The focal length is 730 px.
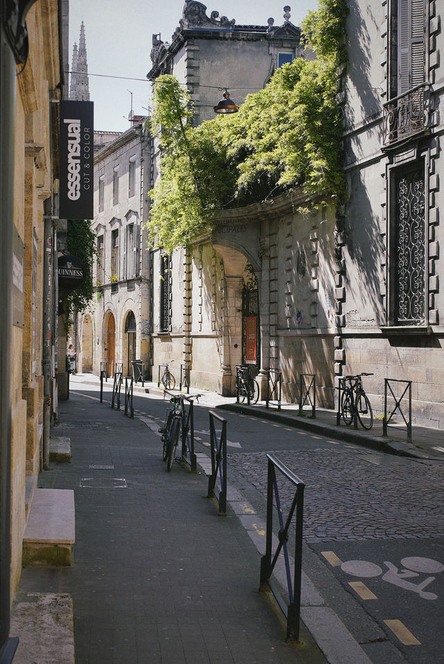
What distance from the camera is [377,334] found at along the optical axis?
16.4 meters

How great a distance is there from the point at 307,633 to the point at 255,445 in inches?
325

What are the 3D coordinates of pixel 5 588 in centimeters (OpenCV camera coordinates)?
(-74, 87, 250)

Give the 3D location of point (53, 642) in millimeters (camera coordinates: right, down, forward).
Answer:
(-820, 1509, 3566)

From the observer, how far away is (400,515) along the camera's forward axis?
7.40m

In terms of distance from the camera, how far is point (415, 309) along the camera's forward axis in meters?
15.2

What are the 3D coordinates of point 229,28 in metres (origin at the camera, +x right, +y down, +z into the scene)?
(0.29, -12.03, 29.14)

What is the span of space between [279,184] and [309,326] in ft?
12.8

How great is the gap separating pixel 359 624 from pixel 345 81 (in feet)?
51.0

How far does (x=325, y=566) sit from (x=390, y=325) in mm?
10553

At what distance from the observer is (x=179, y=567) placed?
554cm

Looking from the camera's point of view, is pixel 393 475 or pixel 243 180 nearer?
pixel 393 475

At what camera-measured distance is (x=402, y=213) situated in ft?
51.3

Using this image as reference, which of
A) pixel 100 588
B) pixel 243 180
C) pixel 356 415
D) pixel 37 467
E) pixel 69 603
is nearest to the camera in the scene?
pixel 69 603

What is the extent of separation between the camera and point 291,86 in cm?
1958

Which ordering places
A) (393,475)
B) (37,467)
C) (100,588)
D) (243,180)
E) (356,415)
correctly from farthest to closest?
(243,180) → (356,415) → (393,475) → (37,467) → (100,588)

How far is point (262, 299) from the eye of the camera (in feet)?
74.8

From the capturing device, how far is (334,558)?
19.8ft

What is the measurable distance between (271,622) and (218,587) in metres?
0.67

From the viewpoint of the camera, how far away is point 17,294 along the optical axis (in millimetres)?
4180

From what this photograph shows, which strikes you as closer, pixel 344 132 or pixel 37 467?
pixel 37 467

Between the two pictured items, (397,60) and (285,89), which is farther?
(285,89)

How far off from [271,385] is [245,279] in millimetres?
4722
